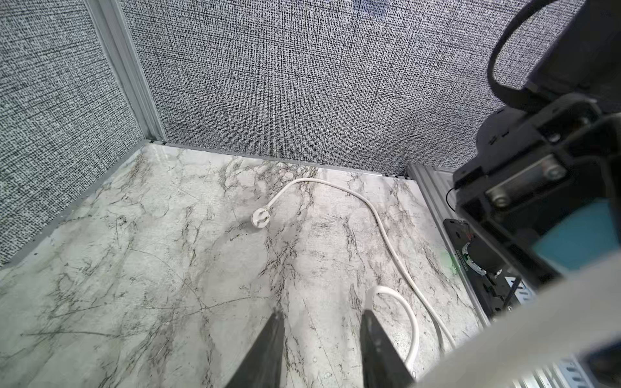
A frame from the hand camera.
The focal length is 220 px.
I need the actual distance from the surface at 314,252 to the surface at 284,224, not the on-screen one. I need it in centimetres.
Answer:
About 7.8 cm, straight-line.
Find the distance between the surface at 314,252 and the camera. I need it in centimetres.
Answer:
About 39.0 cm.
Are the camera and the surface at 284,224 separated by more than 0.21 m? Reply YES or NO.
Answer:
YES
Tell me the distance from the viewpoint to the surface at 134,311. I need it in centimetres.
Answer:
Somewhere near 28.4 cm.
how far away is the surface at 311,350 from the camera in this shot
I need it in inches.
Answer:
11.3 in from the camera.
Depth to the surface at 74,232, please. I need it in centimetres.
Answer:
The depth is 34.2 cm.
